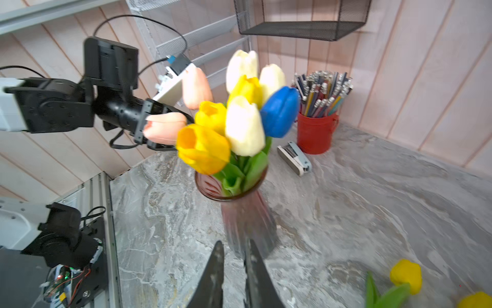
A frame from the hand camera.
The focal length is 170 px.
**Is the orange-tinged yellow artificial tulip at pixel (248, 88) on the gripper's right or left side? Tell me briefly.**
Should be right.

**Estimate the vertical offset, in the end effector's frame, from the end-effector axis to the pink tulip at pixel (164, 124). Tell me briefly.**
A correction of 2.3 centimetres up.

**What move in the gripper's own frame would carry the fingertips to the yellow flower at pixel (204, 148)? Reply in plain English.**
2.3 centimetres to the left, 3.7 centimetres up and 4.5 centimetres forward from the fingertips.

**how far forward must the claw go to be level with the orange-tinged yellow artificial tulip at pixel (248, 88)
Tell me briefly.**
Something like 10.2 centimetres.

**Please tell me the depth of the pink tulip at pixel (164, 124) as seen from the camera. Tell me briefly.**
20.7 centimetres.

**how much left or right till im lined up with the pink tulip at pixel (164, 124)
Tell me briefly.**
8.7 centimetres to the left, approximately.

